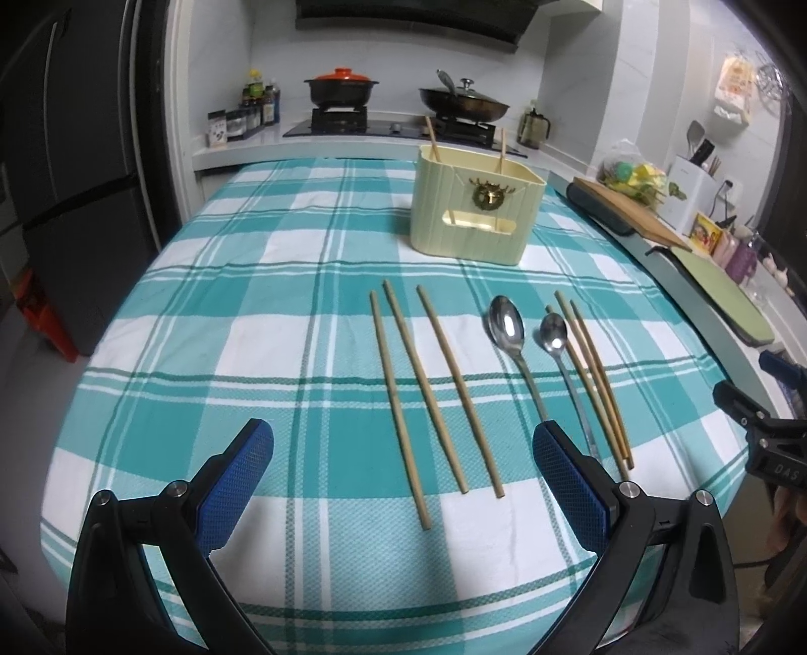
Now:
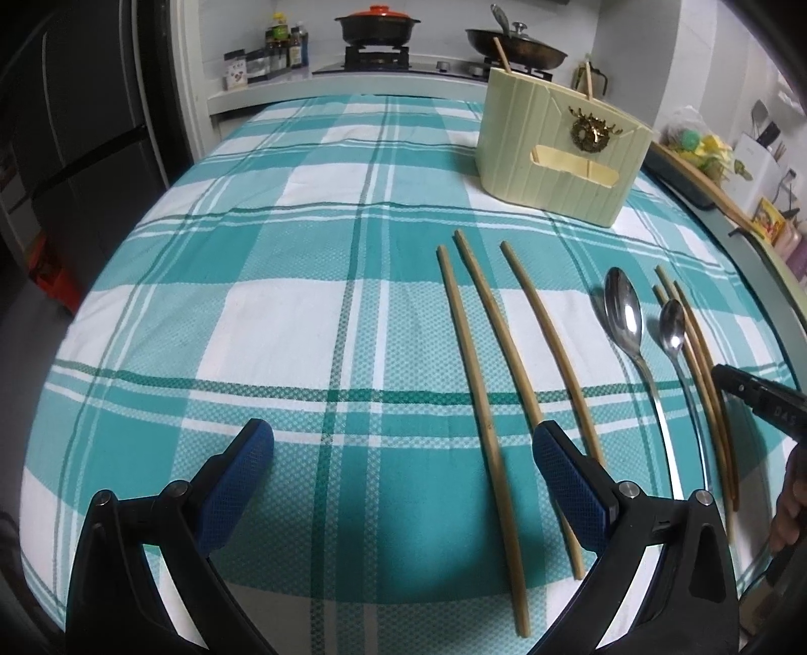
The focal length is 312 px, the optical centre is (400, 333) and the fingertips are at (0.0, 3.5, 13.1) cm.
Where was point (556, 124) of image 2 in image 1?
[461, 192]
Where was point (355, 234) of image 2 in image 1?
[316, 285]
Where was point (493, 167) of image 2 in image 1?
[417, 229]
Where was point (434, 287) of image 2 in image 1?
[366, 318]
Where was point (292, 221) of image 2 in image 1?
[272, 275]
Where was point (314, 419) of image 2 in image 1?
[291, 394]
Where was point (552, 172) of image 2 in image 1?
[461, 229]
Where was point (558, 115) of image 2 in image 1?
[462, 186]
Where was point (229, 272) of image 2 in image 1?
[230, 310]
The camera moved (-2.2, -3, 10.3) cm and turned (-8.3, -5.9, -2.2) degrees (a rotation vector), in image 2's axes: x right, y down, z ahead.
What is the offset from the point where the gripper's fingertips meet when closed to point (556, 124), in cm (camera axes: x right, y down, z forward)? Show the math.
In image 1: (461, 192)
Lens distortion: too large to triangulate
Estimated depth ≈ 19.5 cm
Right of the camera ≈ 13.2 cm
Down from the camera ≈ -17.7 cm
Offset = (right, down, depth) − fingertips = (13.2, -17.7, 19.5) − (0.0, 3.5, 13.1) = (13.2, -21.2, 6.4) cm
Between the fingers? no
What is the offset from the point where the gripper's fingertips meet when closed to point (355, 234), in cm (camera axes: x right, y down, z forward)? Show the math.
In image 1: (316, 285)
Lens distortion: small
Without the rotation = (316, 285) rotated by (8.3, 5.9, 2.2) degrees = (350, 236)
Parallax in x = 350 − 355 = -5 px, too small to triangulate
Estimated depth ≈ 22.1 cm
Right of the camera ≈ -3.3 cm
Down from the camera ≈ -7.3 cm
Offset = (right, down, depth) − fingertips = (-3.3, -7.3, 22.1) − (0.0, 3.5, 13.1) = (-3.3, -10.8, 9.0) cm
Between the fingers? no
